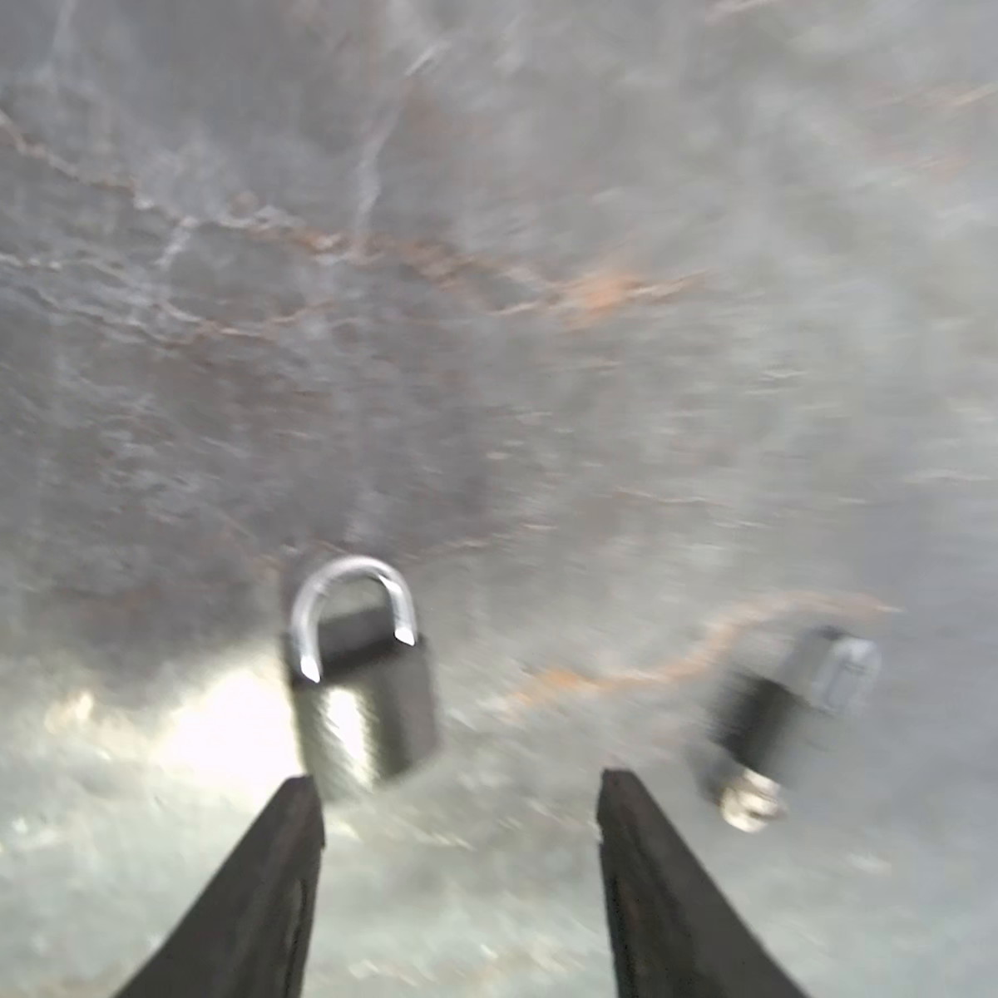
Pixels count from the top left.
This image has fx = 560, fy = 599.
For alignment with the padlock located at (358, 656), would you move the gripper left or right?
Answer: Left for the padlock located at (358, 656).
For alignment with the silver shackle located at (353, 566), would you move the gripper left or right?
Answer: Left for the silver shackle located at (353, 566).
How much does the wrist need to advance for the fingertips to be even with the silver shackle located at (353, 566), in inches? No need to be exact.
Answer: Approx. 2 inches.
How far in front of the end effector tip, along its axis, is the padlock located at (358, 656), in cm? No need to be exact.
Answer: Approx. 4 centimetres.
